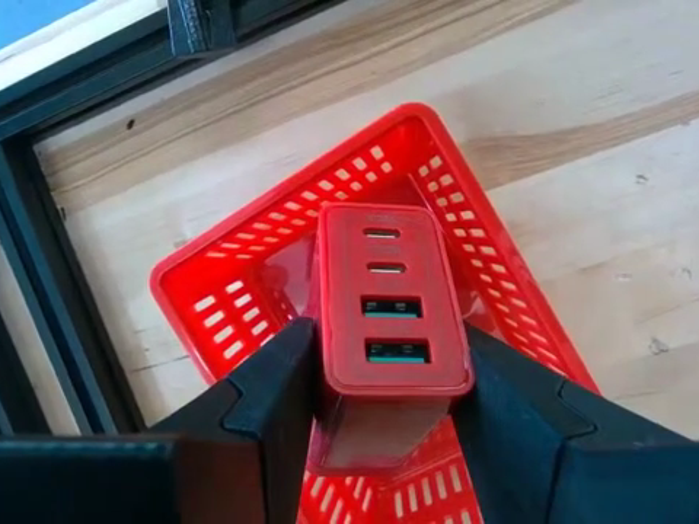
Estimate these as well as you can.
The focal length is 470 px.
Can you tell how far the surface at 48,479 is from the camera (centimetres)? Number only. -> 3.4
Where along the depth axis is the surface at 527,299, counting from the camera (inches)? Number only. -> 5.9
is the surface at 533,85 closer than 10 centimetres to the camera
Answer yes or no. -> No.
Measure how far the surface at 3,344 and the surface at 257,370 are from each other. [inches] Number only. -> 9.0
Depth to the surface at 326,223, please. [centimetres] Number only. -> 10.1
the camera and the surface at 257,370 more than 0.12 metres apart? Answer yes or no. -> No.
